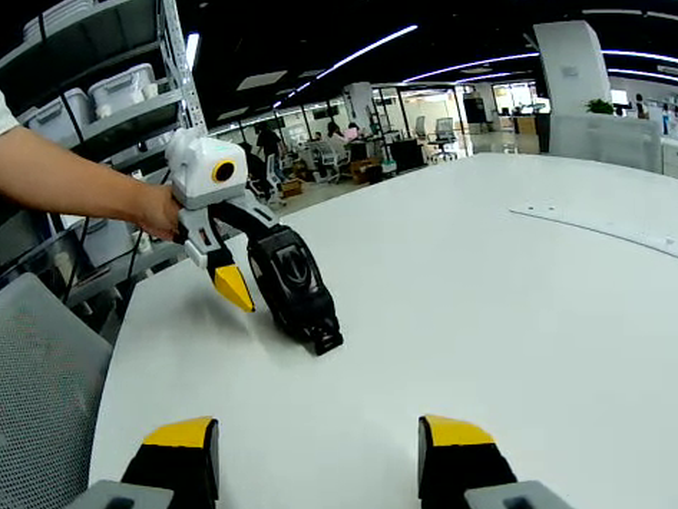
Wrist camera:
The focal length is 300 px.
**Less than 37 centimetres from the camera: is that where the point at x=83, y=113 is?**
No

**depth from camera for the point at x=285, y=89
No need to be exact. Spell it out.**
Five hundred nine centimetres

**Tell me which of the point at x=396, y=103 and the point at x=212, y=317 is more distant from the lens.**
The point at x=396, y=103

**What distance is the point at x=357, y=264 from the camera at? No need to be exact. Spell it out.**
Thirty-five centimetres

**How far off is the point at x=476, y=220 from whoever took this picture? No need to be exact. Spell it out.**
Forty centimetres

